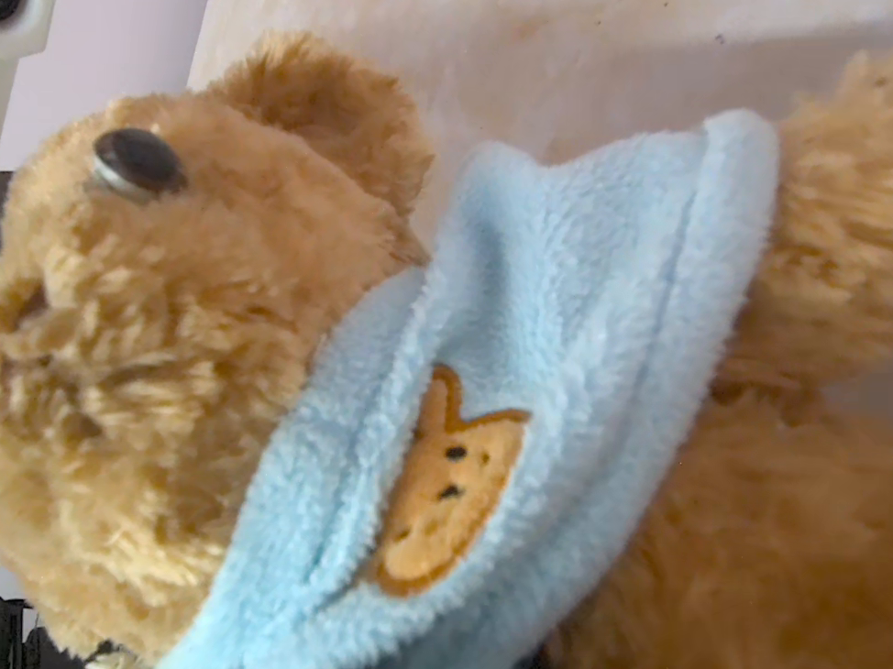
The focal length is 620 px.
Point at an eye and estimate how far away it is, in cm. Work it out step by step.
Pixel: (139, 169)
Opposite edges: (138, 129), (141, 200)
Size in the image = sqrt((141 - 138)**2 + (200 - 129)**2) = 71 px
True size ~ 1.1 cm
Distance = focal length * true size / size in the image = 620 * 1.1 / 71 = 9.6 cm
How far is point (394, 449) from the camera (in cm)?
8.1
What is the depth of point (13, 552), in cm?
9.3
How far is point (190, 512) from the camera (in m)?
0.08
